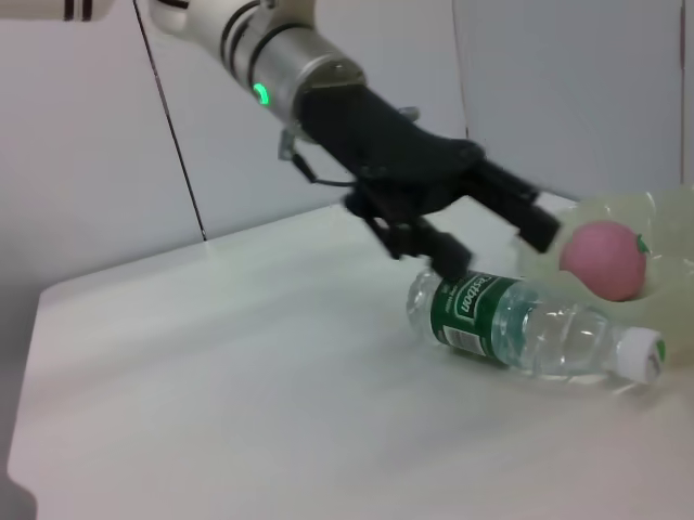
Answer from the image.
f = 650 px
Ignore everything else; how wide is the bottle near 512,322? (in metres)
approximately 0.056 metres
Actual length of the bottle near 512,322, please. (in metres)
approximately 0.183 metres
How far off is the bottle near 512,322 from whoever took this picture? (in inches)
approximately 17.3 inches
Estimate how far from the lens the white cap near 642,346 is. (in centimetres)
approximately 39.1 centimetres
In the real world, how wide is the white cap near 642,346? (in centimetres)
approximately 2.7 centimetres
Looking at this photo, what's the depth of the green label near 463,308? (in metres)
approximately 0.460 metres
